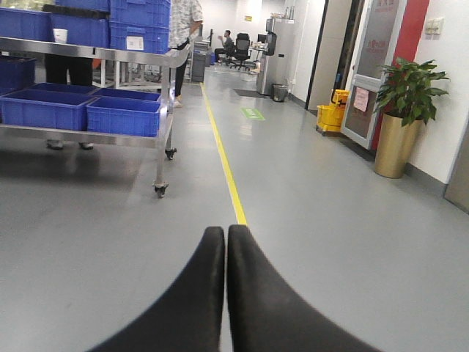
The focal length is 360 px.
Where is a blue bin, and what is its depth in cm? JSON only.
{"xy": [111, 115], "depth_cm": 212.5}
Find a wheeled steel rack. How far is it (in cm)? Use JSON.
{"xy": [173, 59], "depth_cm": 198.1}
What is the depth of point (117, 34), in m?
2.092
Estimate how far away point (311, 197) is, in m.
2.586
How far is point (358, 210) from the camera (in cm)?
247.3
